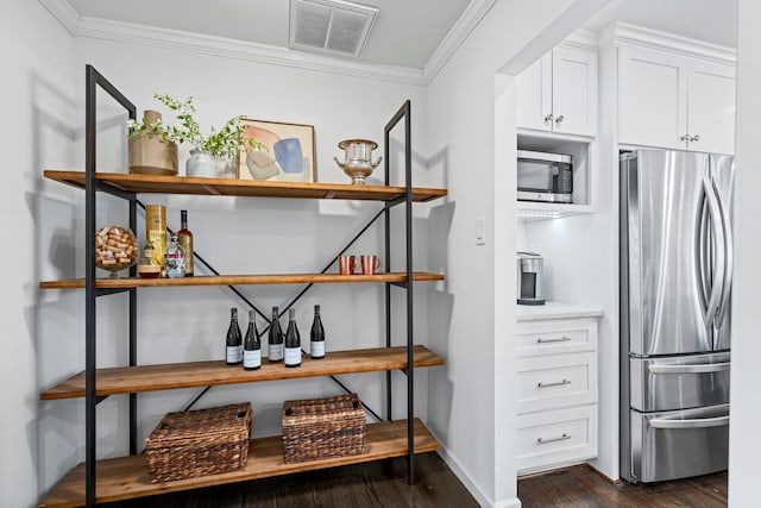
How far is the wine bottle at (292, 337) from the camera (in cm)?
199.3
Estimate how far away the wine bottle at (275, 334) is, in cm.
208.8
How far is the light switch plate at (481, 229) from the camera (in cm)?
187.2
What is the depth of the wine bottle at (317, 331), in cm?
214.5
